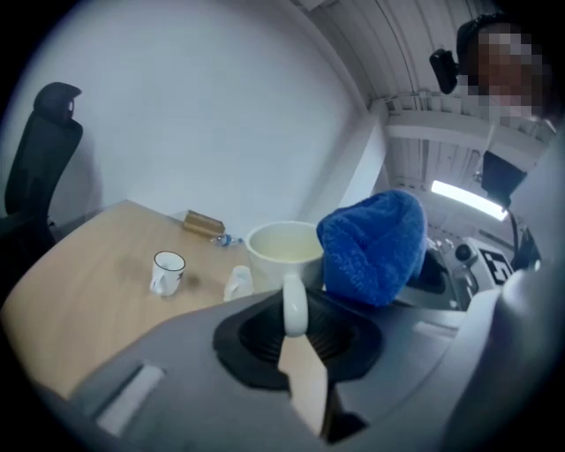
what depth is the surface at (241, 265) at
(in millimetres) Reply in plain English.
Looks like 613 millimetres.
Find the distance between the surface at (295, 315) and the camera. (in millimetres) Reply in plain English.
Roughly 83 millimetres from the viewpoint.
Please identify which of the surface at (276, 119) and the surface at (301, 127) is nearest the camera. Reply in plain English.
The surface at (276, 119) sits closer.
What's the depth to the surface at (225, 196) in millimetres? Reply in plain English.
Looks like 785 millimetres.
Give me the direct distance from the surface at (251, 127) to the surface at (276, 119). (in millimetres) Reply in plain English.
roughly 202 millimetres
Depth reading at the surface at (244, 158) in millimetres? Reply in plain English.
Roughly 766 millimetres from the viewpoint.
